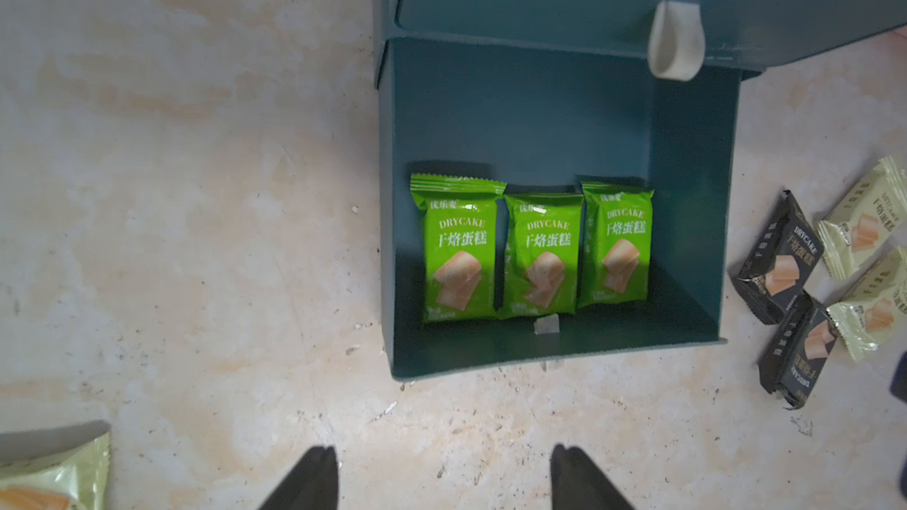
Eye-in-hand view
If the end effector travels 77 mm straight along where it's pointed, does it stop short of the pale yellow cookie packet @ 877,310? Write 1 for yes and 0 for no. 1
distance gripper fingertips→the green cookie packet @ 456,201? Approximately 129 mm
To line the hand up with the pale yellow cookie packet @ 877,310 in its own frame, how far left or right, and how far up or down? Right by 368 mm, down by 106 mm
